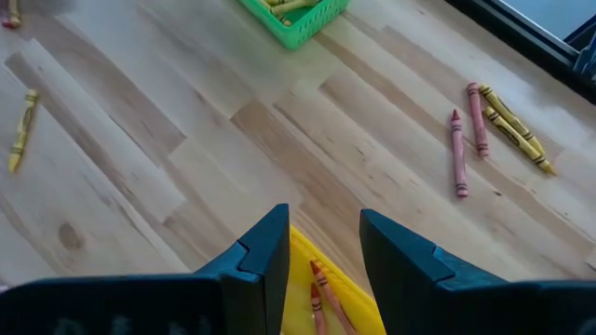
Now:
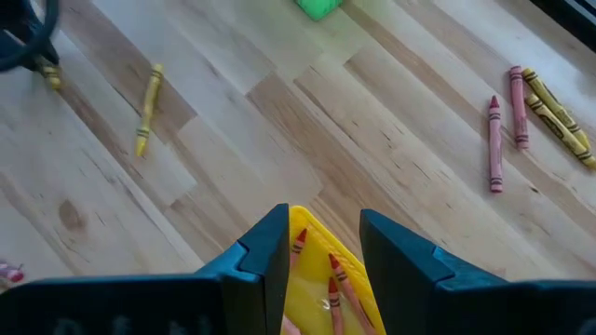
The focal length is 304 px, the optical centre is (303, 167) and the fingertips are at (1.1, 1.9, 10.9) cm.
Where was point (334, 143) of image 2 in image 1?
[312, 159]
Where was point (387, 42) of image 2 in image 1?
[356, 66]
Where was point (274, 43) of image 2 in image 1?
[254, 71]
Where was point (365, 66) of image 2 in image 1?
[337, 88]
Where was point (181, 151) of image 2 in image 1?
[172, 171]
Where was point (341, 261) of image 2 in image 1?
[321, 267]
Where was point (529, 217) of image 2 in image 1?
[494, 218]
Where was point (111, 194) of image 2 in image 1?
[107, 214]
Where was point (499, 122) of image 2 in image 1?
[461, 133]
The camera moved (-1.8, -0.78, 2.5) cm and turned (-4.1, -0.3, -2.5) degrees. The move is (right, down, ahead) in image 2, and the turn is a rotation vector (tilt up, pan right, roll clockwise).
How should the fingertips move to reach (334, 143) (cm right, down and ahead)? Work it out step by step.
Same point in image 1: (312, 159)
Lens distortion: small
Without the rotation = (312, 159) rotated by (4.1, 0.3, 2.5) degrees = (314, 138)
Parallax in x = 314 - 334 = -20 px
Pixels from centre = 314 - 303 = 11 px
Depth = (focal length · move right - pixels from centre · move ahead) / parallax = (304 · (-1.8) - 11 · 2.5) / (-20) = (-547.2 - 27.5) / (-20) = -574.7 / (-20) = 28.7 cm
Right of the camera = (x - centre x) · depth / focal length = (334 - 303) · 28.7 / 304 = 2.9 cm
Down from the camera = (y - centre y) · depth / focal length = (143 - 167) · 28.7 / 304 = -2.3 cm
From the fingertips = (right, down, depth) - fingertips = (2.9, -2.3, 28.7) - (1.1, 1.9, 10.9) = (1.8, -4.2, 17.8) cm
Between the fingers? no
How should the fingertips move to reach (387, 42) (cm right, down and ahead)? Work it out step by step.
Same point in image 1: (356, 66)
Lens distortion: small
Without the rotation = (356, 66) rotated by (4.1, 0.3, 2.5) degrees = (364, 44)
Parallax in x = 364 - 387 = -23 px
Pixels from centre = 364 - 303 = 61 px
Depth = (focal length · move right - pixels from centre · move ahead) / parallax = (304 · (-1.8) - 61 · 2.5) / (-23) = (-547.2 - 152.5) / (-23) = -699.7 / (-23) = 30.4 cm
Right of the camera ≈ 8.5 cm
Down from the camera ≈ -12.7 cm
From the fingertips = (right, down, depth) - fingertips = (8.5, -12.7, 30.4) - (1.1, 1.9, 10.9) = (7.4, -14.6, 19.5) cm
Between the fingers? no
